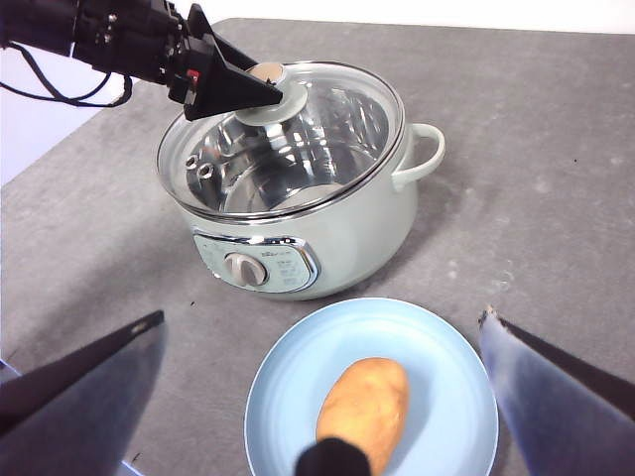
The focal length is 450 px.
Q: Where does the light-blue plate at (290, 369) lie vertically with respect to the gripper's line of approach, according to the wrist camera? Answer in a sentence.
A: Offset is 18.9 cm down.
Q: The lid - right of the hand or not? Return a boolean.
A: False
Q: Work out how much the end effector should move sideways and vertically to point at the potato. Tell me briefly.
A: 2.8 cm right and 15.9 cm down, then it's aligned.
